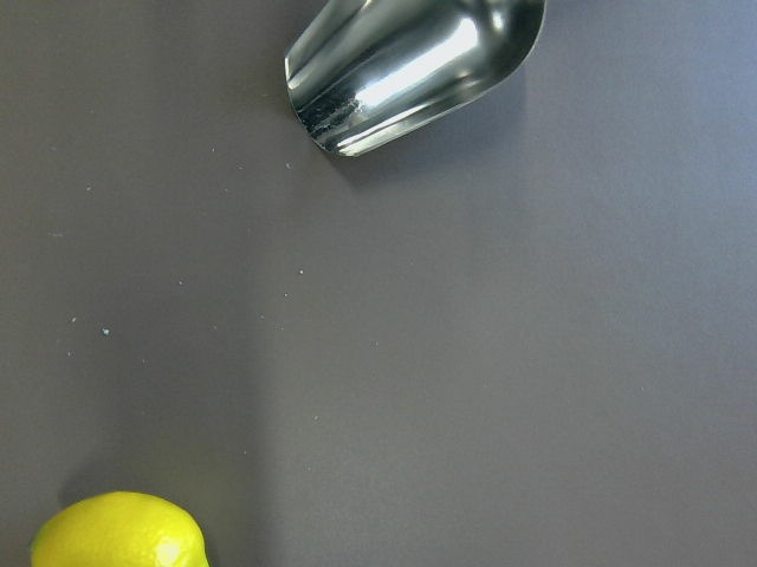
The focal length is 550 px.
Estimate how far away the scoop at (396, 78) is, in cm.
30.0
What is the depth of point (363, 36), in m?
0.29
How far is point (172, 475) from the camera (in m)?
0.32
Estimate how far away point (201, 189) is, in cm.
31.8
